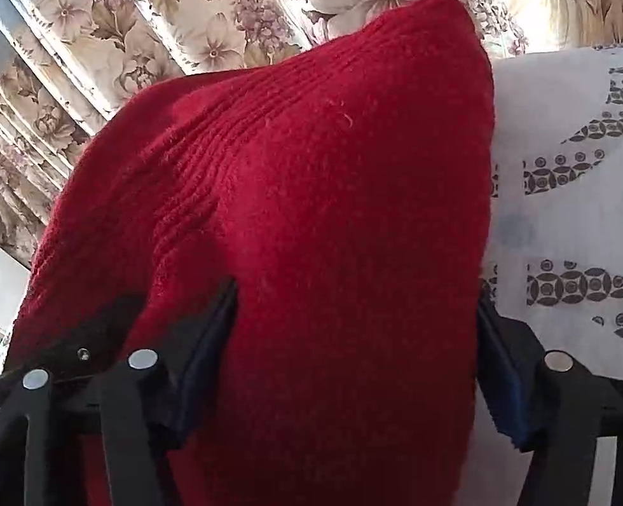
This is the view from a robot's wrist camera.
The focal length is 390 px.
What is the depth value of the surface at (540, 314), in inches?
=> 4.9 in
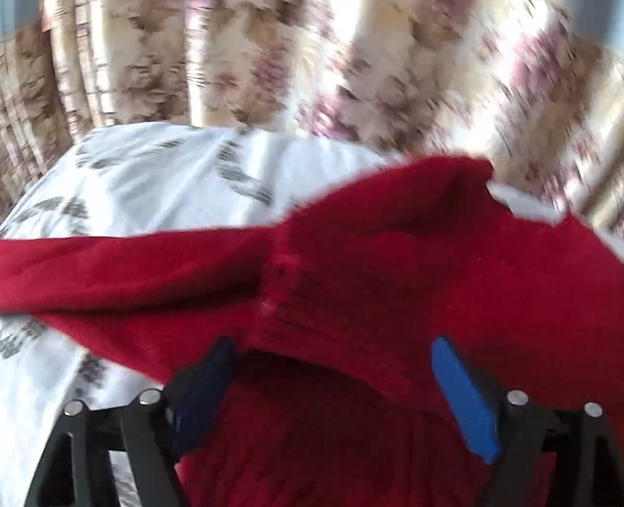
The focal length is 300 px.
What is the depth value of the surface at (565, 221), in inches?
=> 8.6 in
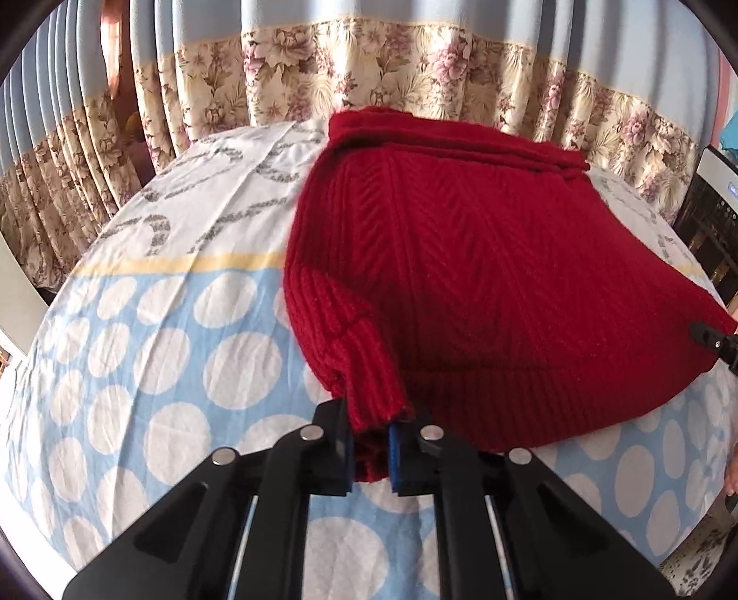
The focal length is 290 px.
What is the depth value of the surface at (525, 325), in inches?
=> 6.4 in
